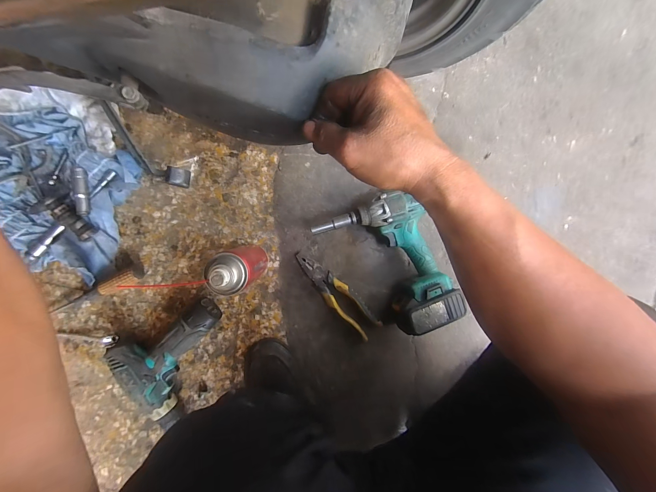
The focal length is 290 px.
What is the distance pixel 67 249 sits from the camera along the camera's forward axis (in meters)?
0.48

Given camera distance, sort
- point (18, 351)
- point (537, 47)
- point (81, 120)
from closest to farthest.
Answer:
point (18, 351), point (81, 120), point (537, 47)

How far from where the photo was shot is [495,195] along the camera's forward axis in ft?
0.69

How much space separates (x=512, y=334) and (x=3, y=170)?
75.0 centimetres

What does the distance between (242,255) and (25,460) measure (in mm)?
361

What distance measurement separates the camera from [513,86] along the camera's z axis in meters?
0.54

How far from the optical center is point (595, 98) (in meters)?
0.59

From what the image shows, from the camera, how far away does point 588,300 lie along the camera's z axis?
0.641ft

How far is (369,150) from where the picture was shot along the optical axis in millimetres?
208

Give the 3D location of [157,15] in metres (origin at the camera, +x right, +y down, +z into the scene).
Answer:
(-0.115, -0.156, 0.194)

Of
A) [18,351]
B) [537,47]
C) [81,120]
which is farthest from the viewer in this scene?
[537,47]

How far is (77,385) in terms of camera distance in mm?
508

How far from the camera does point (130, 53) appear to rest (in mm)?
209

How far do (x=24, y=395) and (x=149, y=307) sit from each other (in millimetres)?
359

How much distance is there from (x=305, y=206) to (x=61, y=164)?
414mm

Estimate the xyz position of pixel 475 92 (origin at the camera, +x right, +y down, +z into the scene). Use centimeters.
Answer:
(27.3, -28.4, 53.1)

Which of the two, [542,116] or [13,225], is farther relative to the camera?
[542,116]

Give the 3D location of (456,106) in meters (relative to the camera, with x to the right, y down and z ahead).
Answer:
(0.235, -0.256, 0.525)

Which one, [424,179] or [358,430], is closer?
[424,179]

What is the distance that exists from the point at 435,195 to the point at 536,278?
0.09 meters

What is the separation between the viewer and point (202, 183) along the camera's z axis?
50.1cm

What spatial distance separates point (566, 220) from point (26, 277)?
81.0cm
